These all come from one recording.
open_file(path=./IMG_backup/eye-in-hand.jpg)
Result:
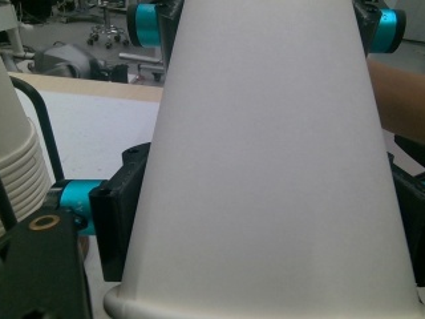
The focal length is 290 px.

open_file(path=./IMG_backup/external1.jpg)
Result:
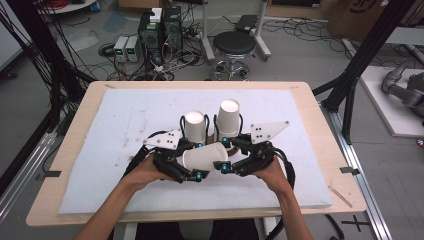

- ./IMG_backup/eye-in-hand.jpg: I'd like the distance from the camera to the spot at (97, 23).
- 335.2 centimetres
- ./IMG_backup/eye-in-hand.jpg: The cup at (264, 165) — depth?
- 6.6 centimetres
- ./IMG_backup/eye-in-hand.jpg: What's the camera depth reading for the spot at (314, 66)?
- 7.3 centimetres
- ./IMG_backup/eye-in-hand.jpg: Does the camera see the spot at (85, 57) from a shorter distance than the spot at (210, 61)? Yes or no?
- no
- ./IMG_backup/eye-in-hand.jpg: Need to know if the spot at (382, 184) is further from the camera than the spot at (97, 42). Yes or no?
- no
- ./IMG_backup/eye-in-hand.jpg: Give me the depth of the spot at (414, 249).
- 7.1 centimetres
